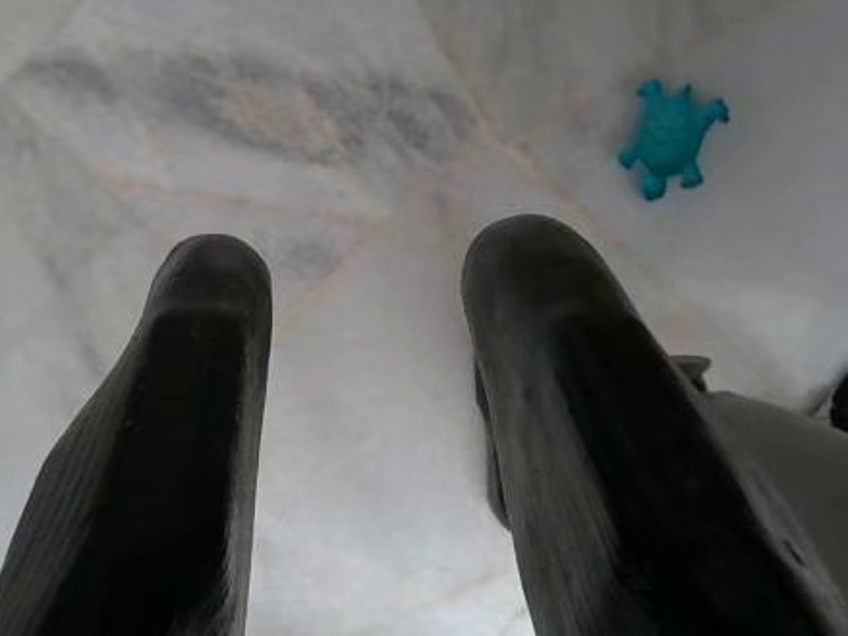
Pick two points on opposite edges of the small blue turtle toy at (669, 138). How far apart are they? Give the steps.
Physical size: about 8.9 cm
Opposite edges: (645, 196), (690, 90)
Apparent size = sqrt((690 - 645)^2 + (196 - 90)^2) = 115 px
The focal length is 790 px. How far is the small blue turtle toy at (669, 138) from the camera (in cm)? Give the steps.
Depth = focal length * physical size / apparent size = 790 * 8.9 / 115 = 61.1 cm
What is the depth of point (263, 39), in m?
0.653
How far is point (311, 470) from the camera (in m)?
0.645
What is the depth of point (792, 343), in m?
0.611
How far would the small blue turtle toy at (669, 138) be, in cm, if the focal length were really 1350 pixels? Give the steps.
Depth = focal length * physical size / apparent size = 1350 * 8.9 / 115 = 104.5 cm
